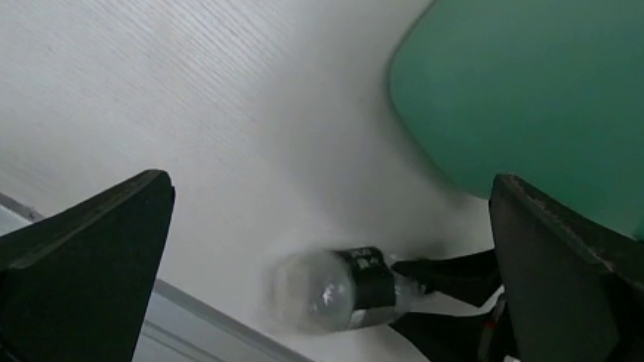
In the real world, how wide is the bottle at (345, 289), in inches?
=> 2.4 in.
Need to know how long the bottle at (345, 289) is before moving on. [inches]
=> 4.4 in.
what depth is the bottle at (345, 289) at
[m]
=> 0.431 m.
